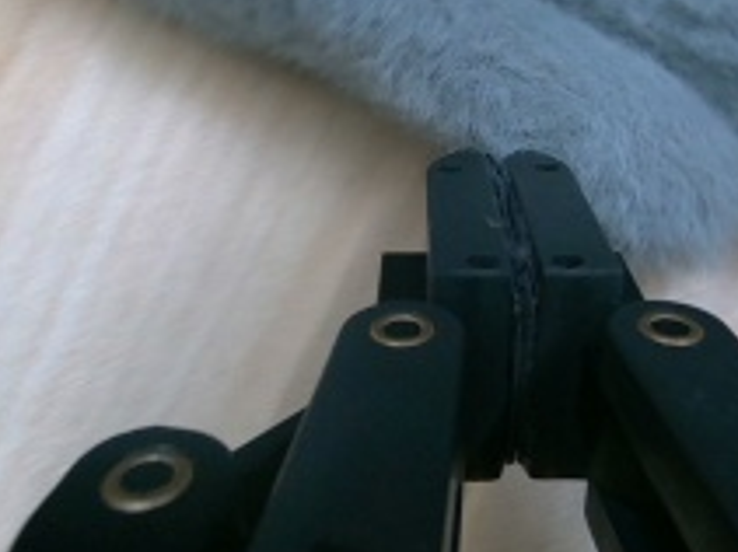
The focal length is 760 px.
### So how far is the surface at 362,141 from the surface at 725,494? Report lengths in mm. Roughly is fine. Reply in plain English.
They're about 73 millimeters apart.

### Tell me the distance between the camera and the surface at 229,47. Report lengths in mm. Roughly is fine. Reply in plain English.
The camera is 120 millimeters from the surface at 229,47.

### Measure the straight-line distance from the surface at 299,22 to the surface at 557,379. Report lengths in mm. Roughly is fine. Reply in plain English.
Roughly 60 millimeters.

